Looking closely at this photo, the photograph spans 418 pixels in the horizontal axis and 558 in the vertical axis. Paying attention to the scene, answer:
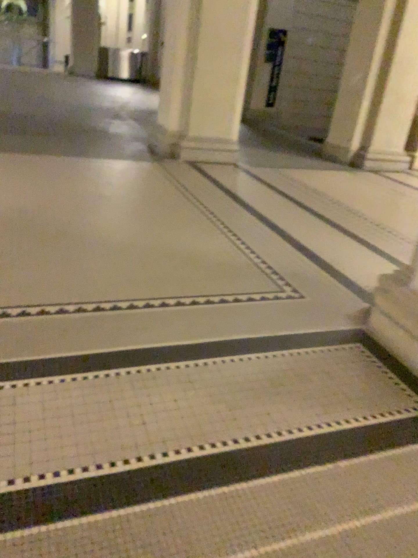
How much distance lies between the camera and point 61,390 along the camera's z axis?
1.63 m

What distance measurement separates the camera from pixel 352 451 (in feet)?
5.09

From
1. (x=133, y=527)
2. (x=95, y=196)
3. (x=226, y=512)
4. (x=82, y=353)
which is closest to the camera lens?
(x=133, y=527)

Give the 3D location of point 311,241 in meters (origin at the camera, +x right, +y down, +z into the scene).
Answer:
(0.76, -0.23, 3.45)

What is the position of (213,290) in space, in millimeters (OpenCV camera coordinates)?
(28, 91, 2500)

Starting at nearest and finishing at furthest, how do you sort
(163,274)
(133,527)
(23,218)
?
(133,527), (163,274), (23,218)

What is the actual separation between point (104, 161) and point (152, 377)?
3.59 metres

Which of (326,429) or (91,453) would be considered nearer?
(91,453)

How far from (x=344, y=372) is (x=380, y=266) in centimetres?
143

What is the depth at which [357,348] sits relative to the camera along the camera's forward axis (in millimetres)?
2146

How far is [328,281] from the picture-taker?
2.81 m

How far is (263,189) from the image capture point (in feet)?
15.4

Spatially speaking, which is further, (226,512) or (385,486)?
(385,486)

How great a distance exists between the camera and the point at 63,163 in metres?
4.61

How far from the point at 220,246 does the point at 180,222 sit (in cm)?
49

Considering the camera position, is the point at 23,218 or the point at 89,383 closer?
the point at 89,383

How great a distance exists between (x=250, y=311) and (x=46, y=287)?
3.32 ft

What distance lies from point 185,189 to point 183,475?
3252 mm

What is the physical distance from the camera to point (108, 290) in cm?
235

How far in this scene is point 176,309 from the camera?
2260 millimetres

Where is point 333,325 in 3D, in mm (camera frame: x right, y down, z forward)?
(615, 255, 2301)

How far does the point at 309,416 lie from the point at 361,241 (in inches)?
86.8

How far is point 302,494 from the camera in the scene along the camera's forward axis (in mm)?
1363
